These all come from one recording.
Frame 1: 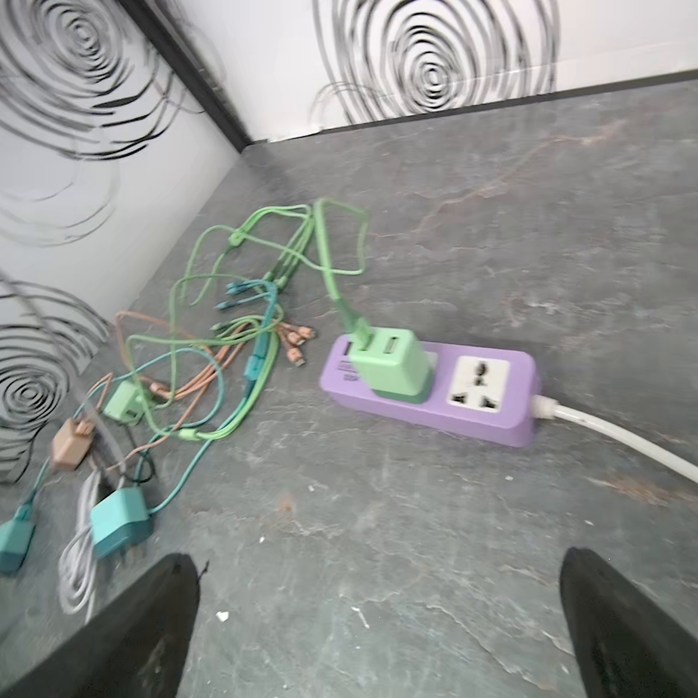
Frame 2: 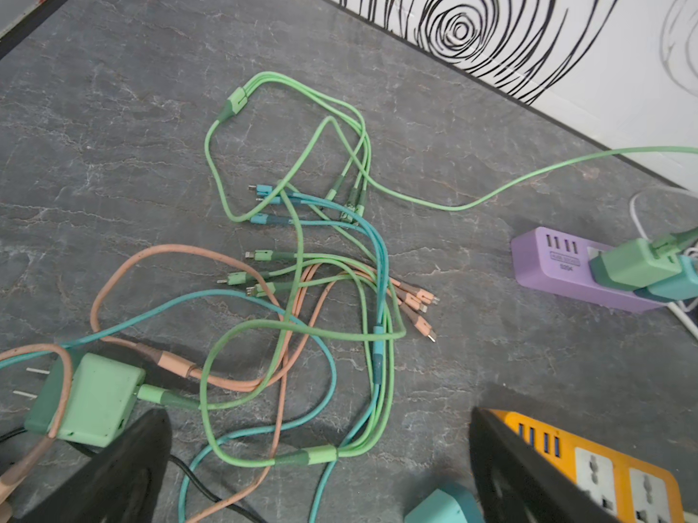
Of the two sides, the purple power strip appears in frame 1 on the right.
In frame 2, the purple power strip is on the right.
